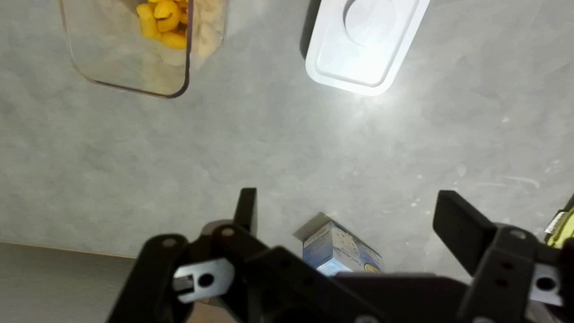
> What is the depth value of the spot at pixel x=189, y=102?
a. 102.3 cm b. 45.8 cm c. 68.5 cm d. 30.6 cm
b.
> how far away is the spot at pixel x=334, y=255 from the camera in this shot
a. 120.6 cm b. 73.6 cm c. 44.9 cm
c.
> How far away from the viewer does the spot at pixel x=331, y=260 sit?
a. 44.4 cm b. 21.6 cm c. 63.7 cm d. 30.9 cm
a.
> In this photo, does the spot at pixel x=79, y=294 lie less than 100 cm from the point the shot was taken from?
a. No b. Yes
b.
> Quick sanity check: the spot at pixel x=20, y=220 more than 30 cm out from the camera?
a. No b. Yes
b.
